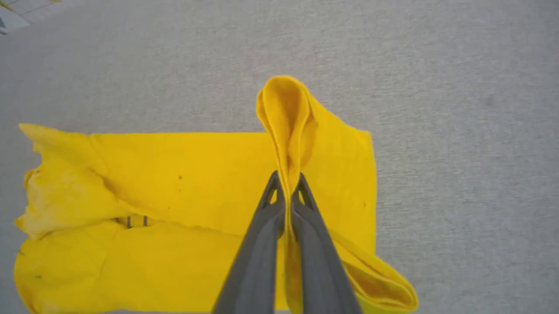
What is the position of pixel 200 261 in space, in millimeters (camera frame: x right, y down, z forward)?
(-65, 85, 173)

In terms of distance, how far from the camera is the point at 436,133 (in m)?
0.173

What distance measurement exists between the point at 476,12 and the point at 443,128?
12.7 centimetres

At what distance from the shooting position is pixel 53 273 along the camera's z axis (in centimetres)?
18.2

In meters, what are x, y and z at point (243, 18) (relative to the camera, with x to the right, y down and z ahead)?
(-0.040, -0.151, 0.234)

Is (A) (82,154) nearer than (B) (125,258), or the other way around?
(B) (125,258)

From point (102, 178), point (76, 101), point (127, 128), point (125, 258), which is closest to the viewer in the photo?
point (125, 258)

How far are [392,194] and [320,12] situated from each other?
0.190 m

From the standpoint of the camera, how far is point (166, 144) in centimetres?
20.3

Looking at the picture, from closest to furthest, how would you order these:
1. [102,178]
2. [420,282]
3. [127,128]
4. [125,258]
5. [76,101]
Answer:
1. [420,282]
2. [125,258]
3. [102,178]
4. [127,128]
5. [76,101]

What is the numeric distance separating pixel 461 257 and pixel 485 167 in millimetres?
72

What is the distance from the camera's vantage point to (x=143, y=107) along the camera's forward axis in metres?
0.227

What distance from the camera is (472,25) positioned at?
190 millimetres

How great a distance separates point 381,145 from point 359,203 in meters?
0.052

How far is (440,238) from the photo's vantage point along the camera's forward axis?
0.160 metres

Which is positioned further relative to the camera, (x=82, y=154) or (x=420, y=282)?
(x=82, y=154)

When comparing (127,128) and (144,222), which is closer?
(144,222)

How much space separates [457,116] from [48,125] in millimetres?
438

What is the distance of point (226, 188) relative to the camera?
0.608ft

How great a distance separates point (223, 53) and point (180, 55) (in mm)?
53

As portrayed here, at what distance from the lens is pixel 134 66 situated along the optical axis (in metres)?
0.247

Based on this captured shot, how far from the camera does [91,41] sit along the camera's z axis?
0.279 m

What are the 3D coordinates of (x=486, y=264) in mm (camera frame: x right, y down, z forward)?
(153, 80, 154)
